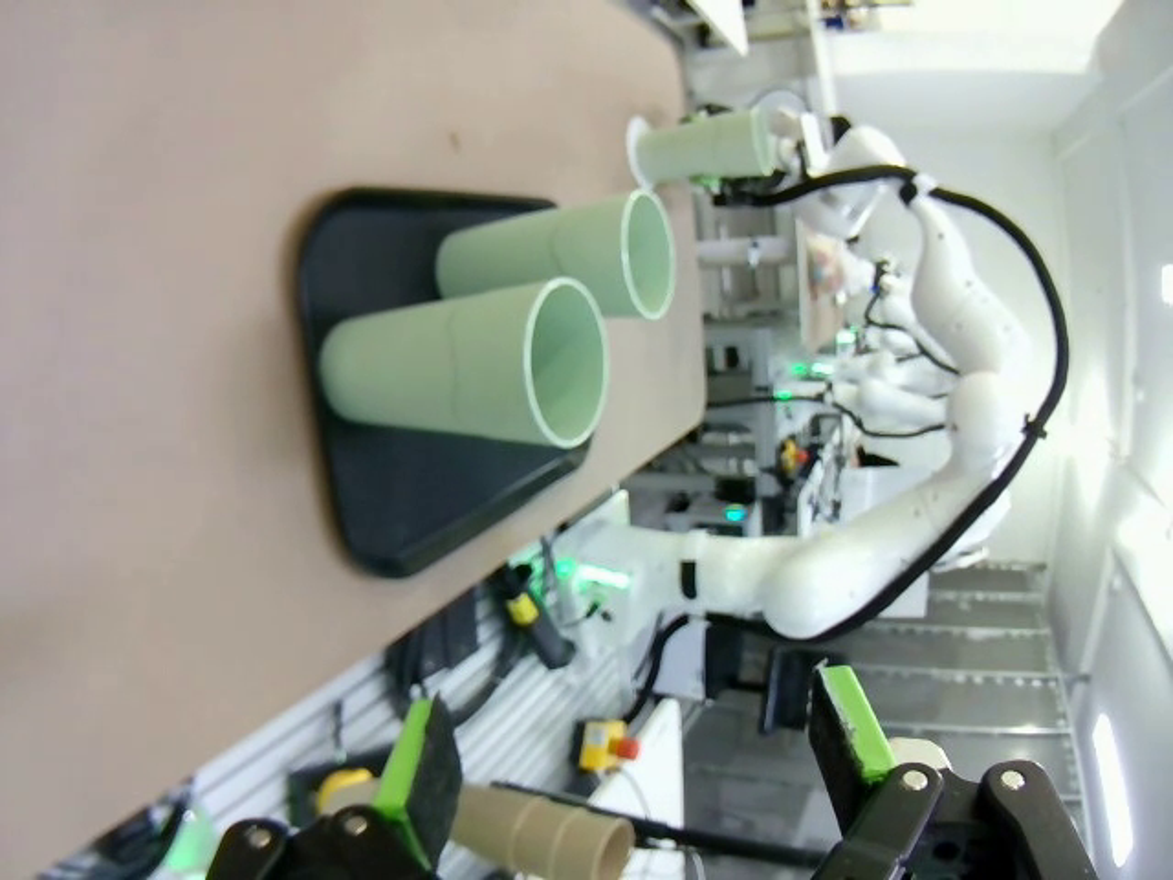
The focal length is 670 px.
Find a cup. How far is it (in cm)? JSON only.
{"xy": [503, 365], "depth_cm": 30.8}
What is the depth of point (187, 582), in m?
0.308
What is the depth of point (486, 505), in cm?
54.5
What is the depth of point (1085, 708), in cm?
322.5
